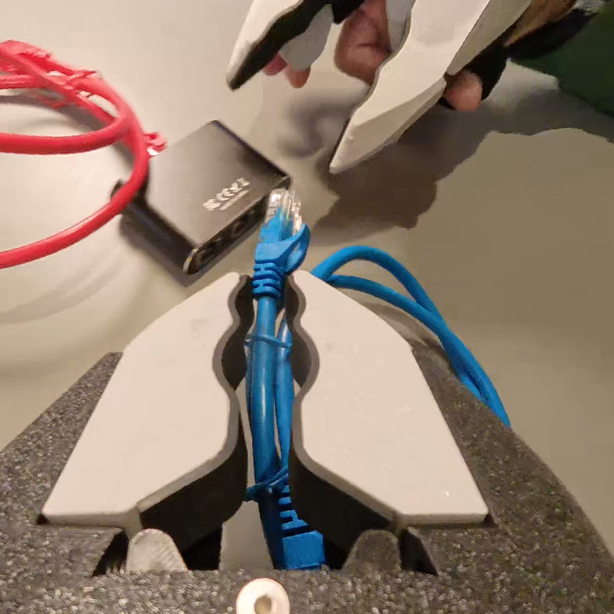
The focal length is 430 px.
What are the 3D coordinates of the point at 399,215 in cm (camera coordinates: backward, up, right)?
(-25.4, 5.2, 5.0)

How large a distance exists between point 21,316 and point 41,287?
0.61 inches

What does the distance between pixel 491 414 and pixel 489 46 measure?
164mm

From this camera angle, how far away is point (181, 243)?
0.186m

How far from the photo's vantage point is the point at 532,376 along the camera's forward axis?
0.226m

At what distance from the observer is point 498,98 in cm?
33.2

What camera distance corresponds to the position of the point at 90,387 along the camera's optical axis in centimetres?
8.1

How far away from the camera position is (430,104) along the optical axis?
7.52 inches

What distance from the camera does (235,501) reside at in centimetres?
7.4

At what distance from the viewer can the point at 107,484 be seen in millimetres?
64

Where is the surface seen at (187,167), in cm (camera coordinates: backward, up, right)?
(-20.3, 6.6, -5.9)

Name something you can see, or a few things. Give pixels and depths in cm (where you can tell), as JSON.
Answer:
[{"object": "pale grey tabletop", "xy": [533, 326], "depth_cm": 24.0}, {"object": "clear plastic plug", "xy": [280, 206]}, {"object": "thin blue rubber-jacketed ethernet cord", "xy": [267, 399]}]

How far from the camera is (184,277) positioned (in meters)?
0.200
